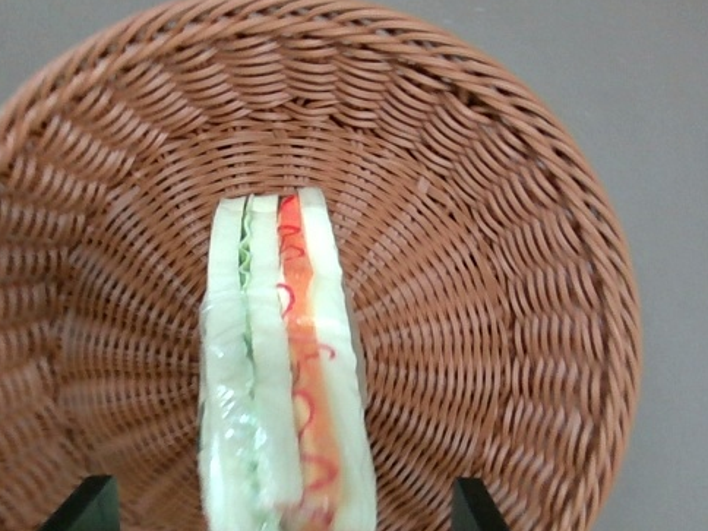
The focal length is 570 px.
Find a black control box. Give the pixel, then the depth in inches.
Not in this picture.
